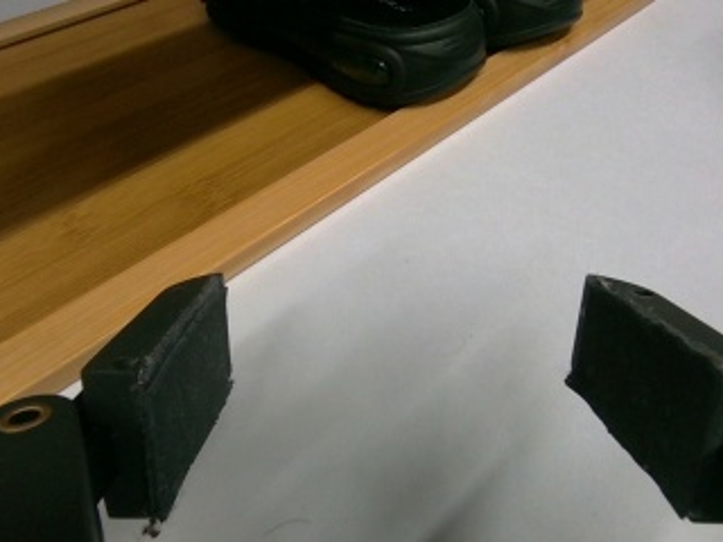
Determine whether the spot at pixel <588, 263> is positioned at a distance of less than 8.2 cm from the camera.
No.
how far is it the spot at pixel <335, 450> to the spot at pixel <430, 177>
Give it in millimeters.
~118 mm.
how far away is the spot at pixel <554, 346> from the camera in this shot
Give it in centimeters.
~15.6 cm.
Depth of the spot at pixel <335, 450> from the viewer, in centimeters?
~13.5 cm.
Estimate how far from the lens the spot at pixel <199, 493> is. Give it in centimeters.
~12.8 cm.
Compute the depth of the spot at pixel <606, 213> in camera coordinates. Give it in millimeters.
~191 mm.
